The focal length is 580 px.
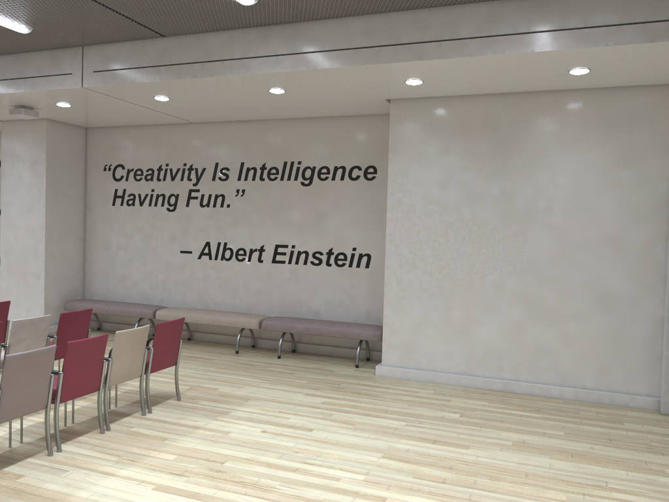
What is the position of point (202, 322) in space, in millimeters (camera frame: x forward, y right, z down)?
(8684, -1973, 1064)

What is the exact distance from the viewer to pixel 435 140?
711cm

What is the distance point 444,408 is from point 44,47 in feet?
21.1

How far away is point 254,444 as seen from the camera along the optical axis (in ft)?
16.2

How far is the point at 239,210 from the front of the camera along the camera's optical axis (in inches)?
358

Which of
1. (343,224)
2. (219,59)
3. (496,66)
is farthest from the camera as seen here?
(343,224)

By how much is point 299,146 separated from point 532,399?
477 centimetres

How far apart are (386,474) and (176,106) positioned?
19.1ft

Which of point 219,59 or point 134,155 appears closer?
point 219,59

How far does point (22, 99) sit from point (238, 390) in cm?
504

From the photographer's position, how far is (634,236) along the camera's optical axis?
6345 mm

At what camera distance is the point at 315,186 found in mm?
8613

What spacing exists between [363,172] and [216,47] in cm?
282

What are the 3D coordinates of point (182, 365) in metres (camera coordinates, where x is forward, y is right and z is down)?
(7.64, -2.00, 1.50)

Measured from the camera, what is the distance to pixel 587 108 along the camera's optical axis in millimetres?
6486

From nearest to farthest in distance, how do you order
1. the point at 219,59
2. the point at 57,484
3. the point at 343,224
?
the point at 57,484 < the point at 219,59 < the point at 343,224

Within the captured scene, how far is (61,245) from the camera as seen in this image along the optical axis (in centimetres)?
973

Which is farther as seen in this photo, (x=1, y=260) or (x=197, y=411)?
(x=1, y=260)

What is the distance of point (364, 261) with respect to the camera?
836 cm

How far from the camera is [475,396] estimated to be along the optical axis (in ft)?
21.7

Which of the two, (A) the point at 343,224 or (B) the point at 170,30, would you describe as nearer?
(B) the point at 170,30

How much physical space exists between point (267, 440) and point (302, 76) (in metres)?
3.77

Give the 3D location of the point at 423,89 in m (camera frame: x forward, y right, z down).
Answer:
(6.69, 1.02, -1.87)
